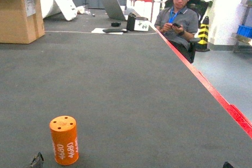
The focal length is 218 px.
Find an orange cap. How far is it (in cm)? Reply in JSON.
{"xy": [64, 140], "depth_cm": 36.7}
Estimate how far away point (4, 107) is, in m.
0.581
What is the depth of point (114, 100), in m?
0.635
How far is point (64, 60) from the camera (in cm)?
95.0
